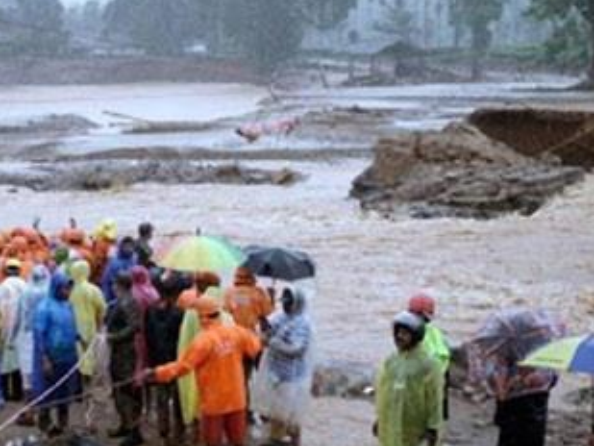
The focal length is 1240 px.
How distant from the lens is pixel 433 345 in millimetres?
7250

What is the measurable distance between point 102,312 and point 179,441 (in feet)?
4.14

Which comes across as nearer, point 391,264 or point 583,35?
point 391,264

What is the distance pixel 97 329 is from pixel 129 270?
0.51 meters

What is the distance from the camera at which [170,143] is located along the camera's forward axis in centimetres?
3843

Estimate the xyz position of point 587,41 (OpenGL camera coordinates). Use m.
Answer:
(15.97, 10.01, -68.73)

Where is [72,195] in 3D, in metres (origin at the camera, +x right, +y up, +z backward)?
(-4.97, 0.61, -27.21)

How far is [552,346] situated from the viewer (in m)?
6.29

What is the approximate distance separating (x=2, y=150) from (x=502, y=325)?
33.0 m

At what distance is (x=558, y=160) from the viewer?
84.8 feet

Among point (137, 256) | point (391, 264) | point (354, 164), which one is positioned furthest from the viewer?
point (354, 164)

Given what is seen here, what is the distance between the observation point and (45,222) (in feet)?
76.2

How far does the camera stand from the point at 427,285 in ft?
52.9

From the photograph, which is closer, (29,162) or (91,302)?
(91,302)

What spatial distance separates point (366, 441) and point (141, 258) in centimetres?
266

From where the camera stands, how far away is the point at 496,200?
21990 millimetres

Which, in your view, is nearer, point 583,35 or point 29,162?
point 29,162

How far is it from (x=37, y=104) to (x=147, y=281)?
62567 mm

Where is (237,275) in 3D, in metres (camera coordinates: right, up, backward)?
(-0.42, -0.37, -8.71)

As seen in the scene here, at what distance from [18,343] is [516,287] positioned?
7861 millimetres

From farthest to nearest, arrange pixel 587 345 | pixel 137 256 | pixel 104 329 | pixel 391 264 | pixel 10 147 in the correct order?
pixel 10 147
pixel 391 264
pixel 137 256
pixel 104 329
pixel 587 345

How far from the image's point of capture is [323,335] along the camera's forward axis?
13430 mm

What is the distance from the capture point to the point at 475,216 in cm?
2162
